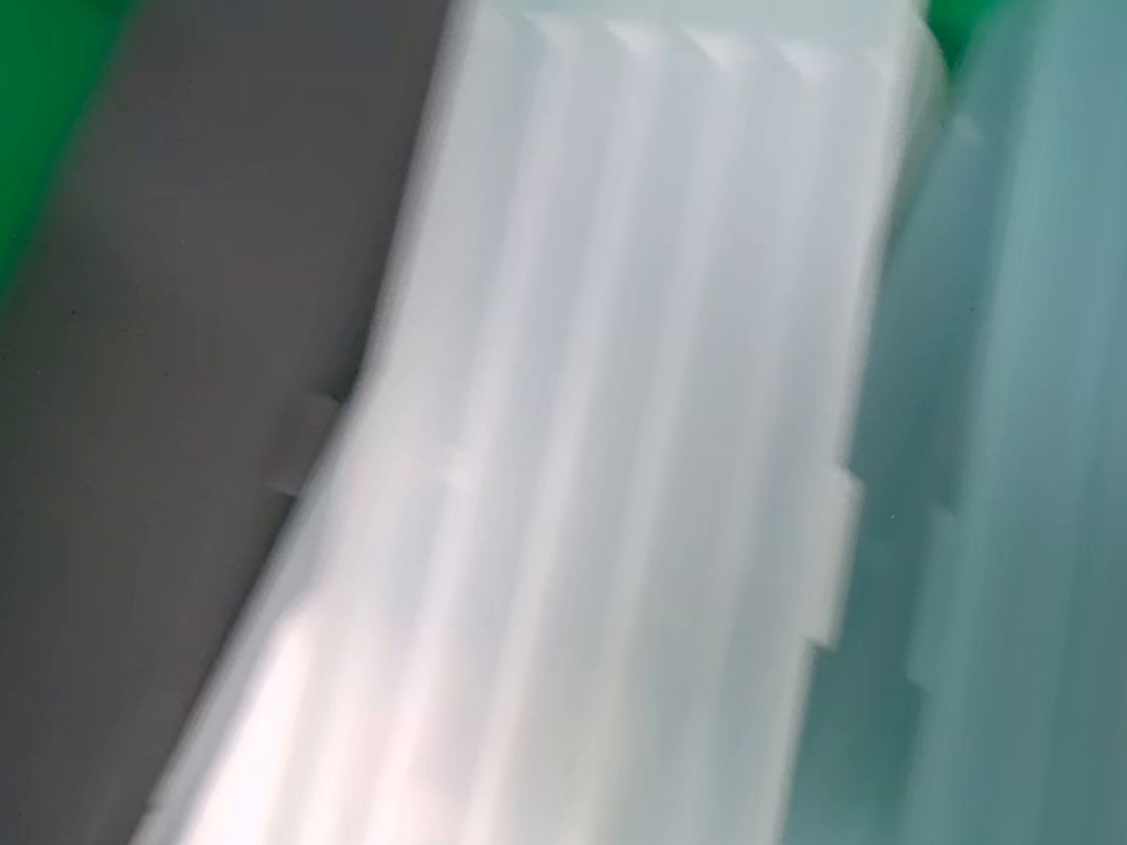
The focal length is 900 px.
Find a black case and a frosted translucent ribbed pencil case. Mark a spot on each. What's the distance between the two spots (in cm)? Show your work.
Black case: at (174, 342), depth ≈ 17.1 cm
Frosted translucent ribbed pencil case: at (513, 698), depth ≈ 14.5 cm
Offset across the image ≈ 8.8 cm
Depth offset = 17.1 − 14.5 = 2.6 cm
Total distance = √(offset across the image² + depth offset²) = √(8.8² + 2.6²) = 9.2 cm
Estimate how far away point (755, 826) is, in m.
0.135
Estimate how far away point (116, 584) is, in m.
0.164
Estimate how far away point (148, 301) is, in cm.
17.3
